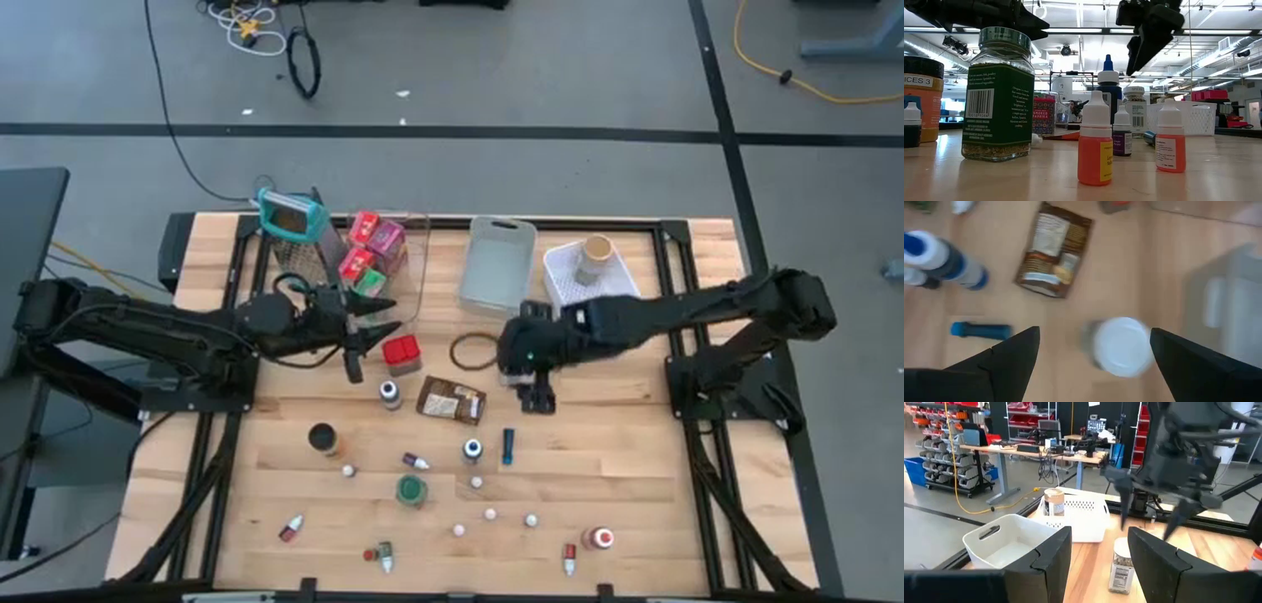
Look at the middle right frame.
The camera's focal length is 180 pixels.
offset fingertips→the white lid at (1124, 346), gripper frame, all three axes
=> right 2.1 cm; down 2.2 cm; forward 1.9 cm
